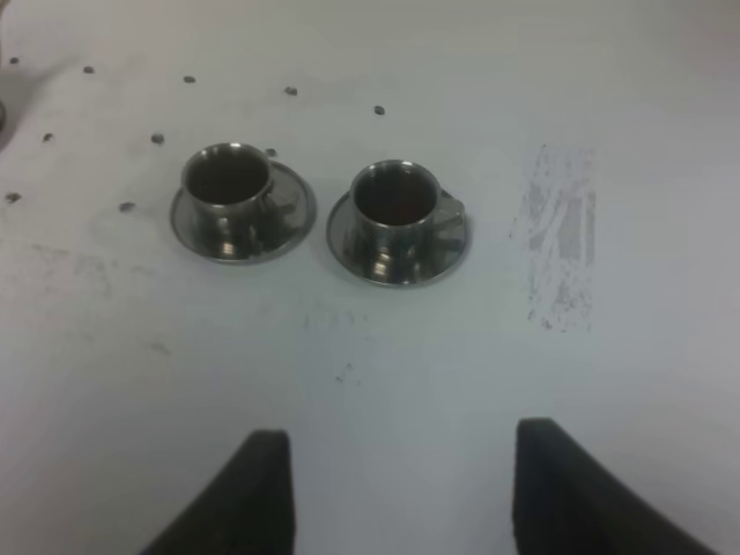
Input: farther from camera: point <619, 421> or point <567, 272>? Reply in plain English.
Output: When point <619, 421> and point <567, 272> are compared by camera distance, the farther is point <567, 272>.
Input: farther from camera: point <346, 74> or point <46, 399>? Reply in plain English.
Output: When point <346, 74> and point <46, 399> are compared by camera distance, the farther is point <346, 74>.
Input: farther from camera: point <334, 104> or point <66, 226>? Reply in plain English.
Output: When point <334, 104> and point <66, 226> are compared by camera distance, the farther is point <334, 104>.
Input: For this image, determine the depth of point <641, 332>. Reply in plain English.
Output: The camera sees point <641, 332> at a depth of 0.42 meters.
Input: Please give distance of point <641, 332> from point <334, 104>. Reply in plain English.
Output: The distance of point <641, 332> from point <334, 104> is about 0.29 meters.
Input: How distant is point <567, 272> from point <346, 74>? Reply in plain English.
Output: Point <346, 74> and point <567, 272> sit about 0.25 meters from each other.
